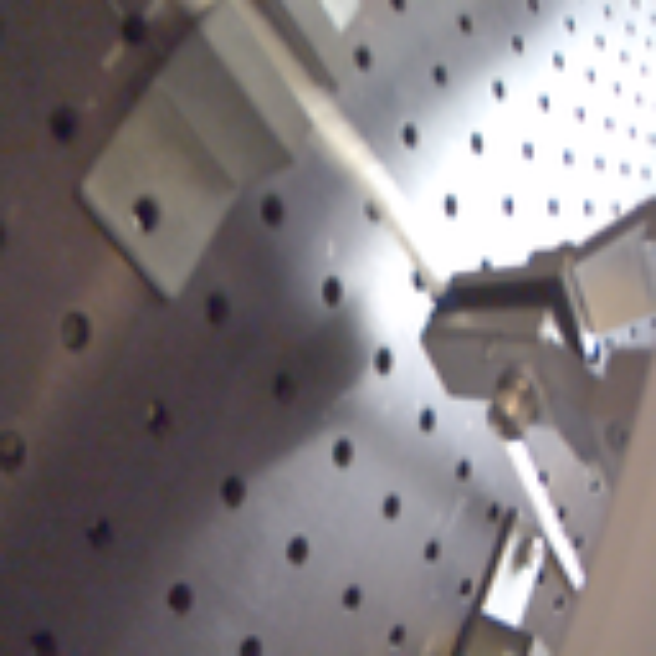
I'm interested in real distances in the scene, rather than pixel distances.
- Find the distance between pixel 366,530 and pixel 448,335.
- 57 mm
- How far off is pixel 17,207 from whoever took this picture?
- 98 mm
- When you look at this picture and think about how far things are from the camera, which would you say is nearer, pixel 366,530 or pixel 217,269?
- pixel 217,269
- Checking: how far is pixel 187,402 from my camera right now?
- 122 mm
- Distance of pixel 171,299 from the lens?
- 119 mm
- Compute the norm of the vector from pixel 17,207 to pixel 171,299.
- 38 mm
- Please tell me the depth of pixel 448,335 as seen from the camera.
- 123 mm
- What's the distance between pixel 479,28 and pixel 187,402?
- 144 mm
